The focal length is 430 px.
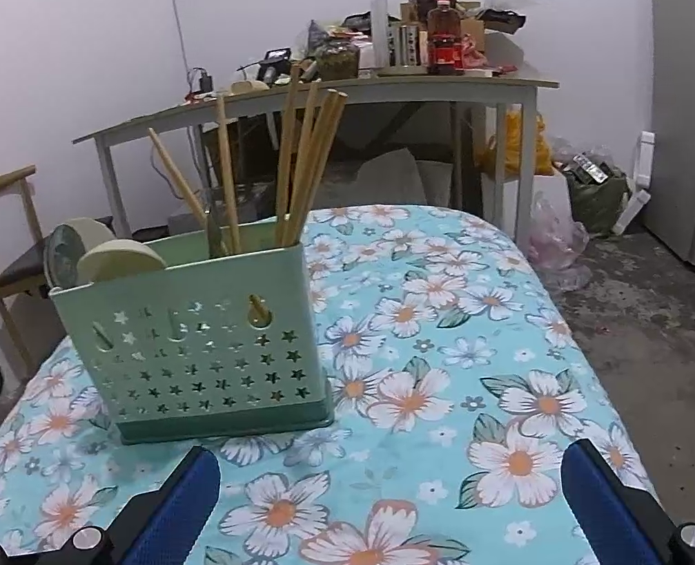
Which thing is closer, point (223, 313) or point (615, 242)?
point (223, 313)

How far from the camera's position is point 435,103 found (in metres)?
1.741

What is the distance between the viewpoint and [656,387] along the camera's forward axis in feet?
3.028

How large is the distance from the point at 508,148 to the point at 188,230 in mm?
1314

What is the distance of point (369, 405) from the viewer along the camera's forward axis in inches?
12.52

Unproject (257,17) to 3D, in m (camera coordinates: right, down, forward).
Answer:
(-0.514, -1.439, 1.947)

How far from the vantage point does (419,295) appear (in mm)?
438

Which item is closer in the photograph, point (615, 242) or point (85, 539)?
point (85, 539)

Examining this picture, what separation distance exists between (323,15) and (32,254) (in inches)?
67.66

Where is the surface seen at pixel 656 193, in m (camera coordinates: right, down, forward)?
(1.530, -0.504, 1.699)

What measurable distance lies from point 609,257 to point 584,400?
1.667 metres

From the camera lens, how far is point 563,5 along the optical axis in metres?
1.598

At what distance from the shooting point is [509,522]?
0.676ft

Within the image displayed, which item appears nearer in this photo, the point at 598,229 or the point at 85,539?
the point at 85,539

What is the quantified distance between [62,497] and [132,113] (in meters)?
2.074

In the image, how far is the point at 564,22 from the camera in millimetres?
1640

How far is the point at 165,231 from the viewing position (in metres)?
1.803

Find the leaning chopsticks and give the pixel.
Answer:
(301, 157)
